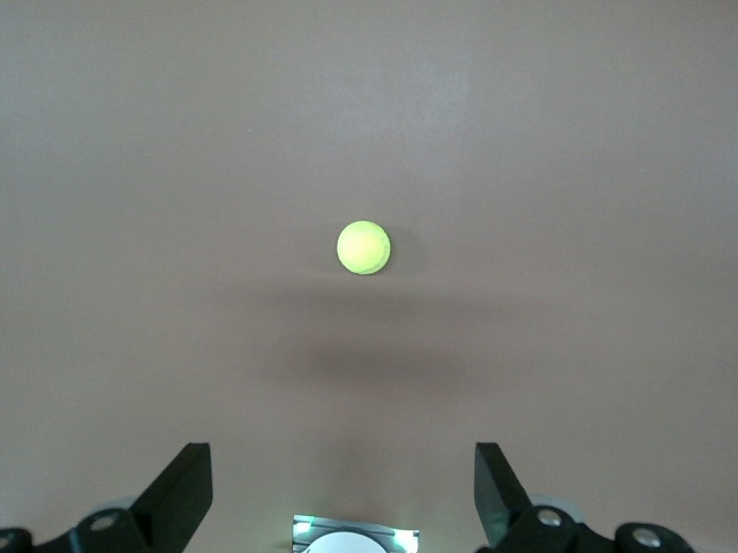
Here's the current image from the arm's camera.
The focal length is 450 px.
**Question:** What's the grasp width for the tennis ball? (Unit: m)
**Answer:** Somewhere near 0.06 meters.

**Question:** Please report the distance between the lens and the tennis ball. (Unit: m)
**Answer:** The tennis ball sits about 0.53 meters away.

